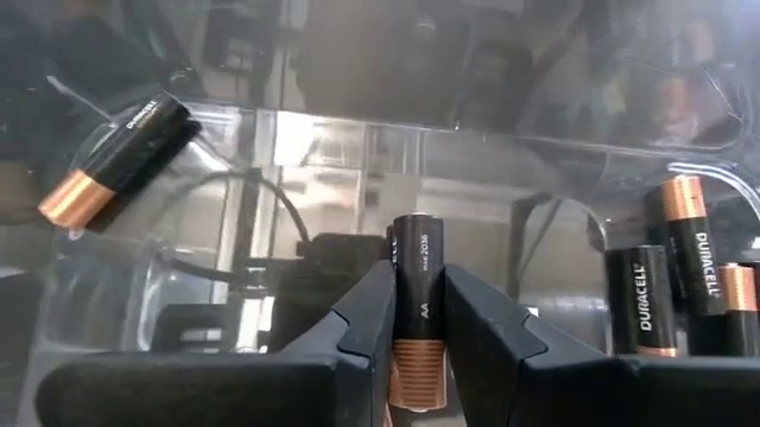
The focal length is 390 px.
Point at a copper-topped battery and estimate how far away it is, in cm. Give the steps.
Pixel: (682, 189)
Endpoints: (681, 175), (685, 218)
Size in pixels = √((685 − 681)² + (218 − 175)²) = 43 px
Physical size ≈ 1.3 cm
Distance = focal length × physical size / size in pixels = 390 × 1.3 / 43 = 11.8 cm
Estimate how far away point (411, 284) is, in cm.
9.5
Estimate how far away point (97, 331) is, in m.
0.098
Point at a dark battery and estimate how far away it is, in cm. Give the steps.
Pixel: (645, 260)
Endpoints: (629, 305), (671, 299)
Size in pixels = √((671 − 629)² + (305 − 299)²) = 42 px
Physical size ≈ 1.2 cm
Distance = focal length × physical size / size in pixels = 390 × 1.2 / 42 = 11.1 cm
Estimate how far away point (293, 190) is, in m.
0.110
